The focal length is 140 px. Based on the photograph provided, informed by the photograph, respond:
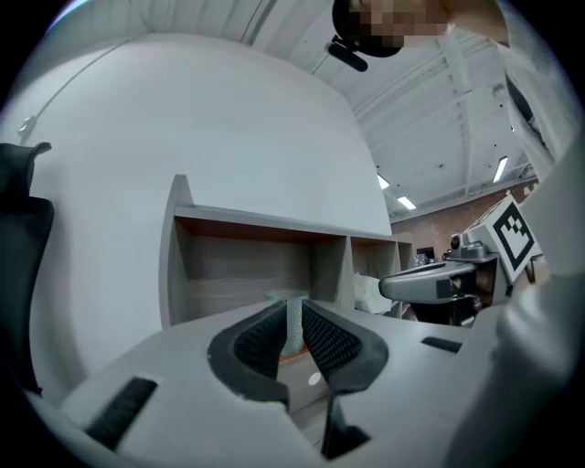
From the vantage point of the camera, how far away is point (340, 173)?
568 mm

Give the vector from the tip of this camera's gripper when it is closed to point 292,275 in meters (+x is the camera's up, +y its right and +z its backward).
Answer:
(-0.056, -0.008, -0.238)

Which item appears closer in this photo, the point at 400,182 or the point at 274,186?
the point at 274,186

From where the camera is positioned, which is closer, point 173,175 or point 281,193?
point 173,175

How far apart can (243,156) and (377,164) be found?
2.75m

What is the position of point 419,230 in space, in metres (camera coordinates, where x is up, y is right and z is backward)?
(0.098, 4.538, -3.960)

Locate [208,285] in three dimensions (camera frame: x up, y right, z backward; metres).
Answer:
(-0.104, -0.167, -0.240)

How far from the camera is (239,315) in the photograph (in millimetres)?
78

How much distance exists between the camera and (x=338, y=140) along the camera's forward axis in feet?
2.12

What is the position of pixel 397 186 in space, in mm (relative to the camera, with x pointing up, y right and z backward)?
(1177, 2570, -2842)

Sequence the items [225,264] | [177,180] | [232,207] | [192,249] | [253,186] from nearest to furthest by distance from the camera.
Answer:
1. [177,180]
2. [192,249]
3. [225,264]
4. [232,207]
5. [253,186]

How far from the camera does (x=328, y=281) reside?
1.033 ft

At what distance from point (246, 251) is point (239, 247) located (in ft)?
0.06

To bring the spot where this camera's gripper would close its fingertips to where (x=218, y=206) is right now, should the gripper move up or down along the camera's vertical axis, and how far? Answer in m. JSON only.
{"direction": "up", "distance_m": 0.114}

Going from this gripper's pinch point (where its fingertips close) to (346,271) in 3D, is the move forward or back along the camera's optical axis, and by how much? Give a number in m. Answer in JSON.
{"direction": "forward", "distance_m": 0.163}

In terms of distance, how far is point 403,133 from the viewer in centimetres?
144.0

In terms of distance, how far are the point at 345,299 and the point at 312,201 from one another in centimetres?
30.1

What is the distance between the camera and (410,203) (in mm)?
2968

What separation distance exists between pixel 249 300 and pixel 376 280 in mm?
329

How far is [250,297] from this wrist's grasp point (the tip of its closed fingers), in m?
0.22

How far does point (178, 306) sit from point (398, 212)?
607.9 cm

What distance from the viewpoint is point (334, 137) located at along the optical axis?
0.62 m

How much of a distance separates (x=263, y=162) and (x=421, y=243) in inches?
229.76

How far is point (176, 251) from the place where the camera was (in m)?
0.15

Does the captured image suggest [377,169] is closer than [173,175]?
No

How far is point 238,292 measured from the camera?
26.9 cm

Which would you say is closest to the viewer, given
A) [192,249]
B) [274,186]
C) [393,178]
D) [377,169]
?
[192,249]
